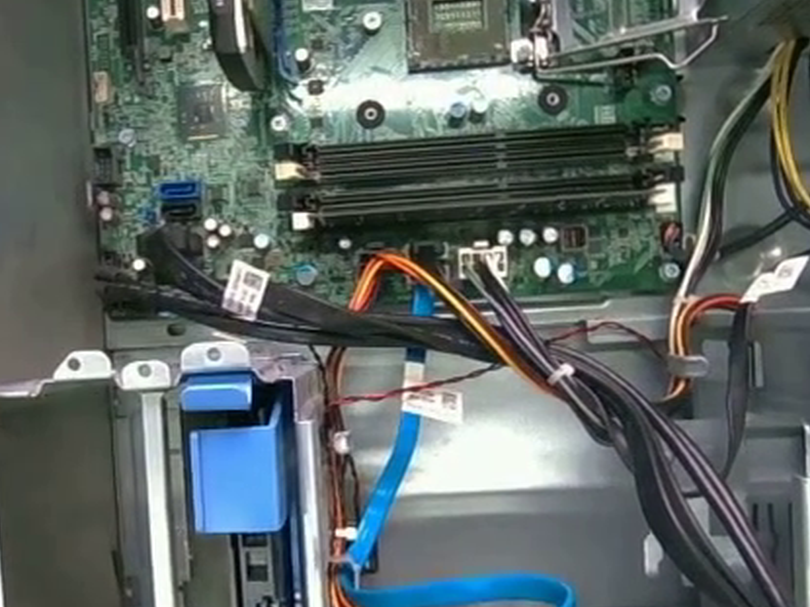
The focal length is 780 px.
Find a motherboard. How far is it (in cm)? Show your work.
Location: (321, 88)
Opposite edges: (92, 89), (678, 89)
Size in the image = 678 − 92 = 586 px
Physical size ≈ 24.7 cm
Distance = focal length × physical size ÷ size in the image = 780 × 24.7 ÷ 586 = 32.9 cm
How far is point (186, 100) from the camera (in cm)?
33.6
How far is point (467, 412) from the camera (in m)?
0.348
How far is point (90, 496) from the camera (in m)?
0.322
